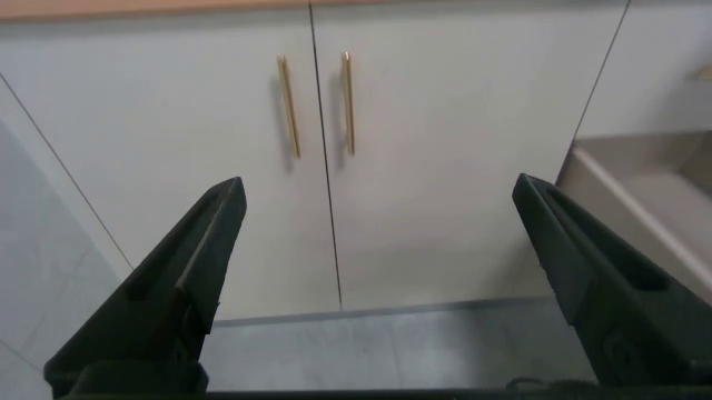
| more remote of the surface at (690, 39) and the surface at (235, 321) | the surface at (235, 321) |
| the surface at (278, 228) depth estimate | 66 centimetres |
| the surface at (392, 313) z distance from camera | 96 centimetres |
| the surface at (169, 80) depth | 47 centimetres |
